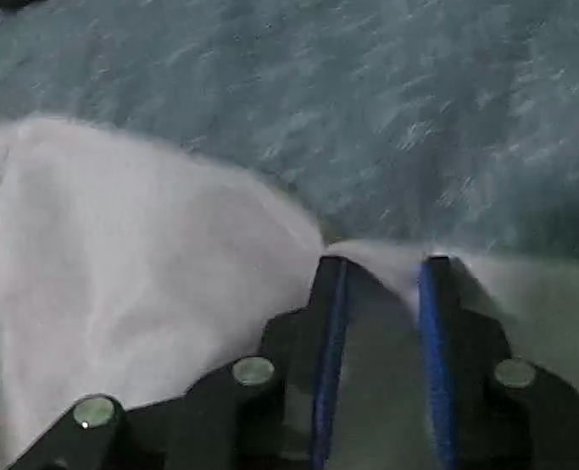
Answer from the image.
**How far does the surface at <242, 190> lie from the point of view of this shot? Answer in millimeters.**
129

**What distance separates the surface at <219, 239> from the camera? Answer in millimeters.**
125

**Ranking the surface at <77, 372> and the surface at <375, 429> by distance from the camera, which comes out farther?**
surface at <77, 372>

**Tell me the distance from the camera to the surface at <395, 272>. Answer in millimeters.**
113

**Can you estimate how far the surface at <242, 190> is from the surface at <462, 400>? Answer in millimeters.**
74

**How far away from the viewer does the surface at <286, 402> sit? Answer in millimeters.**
82

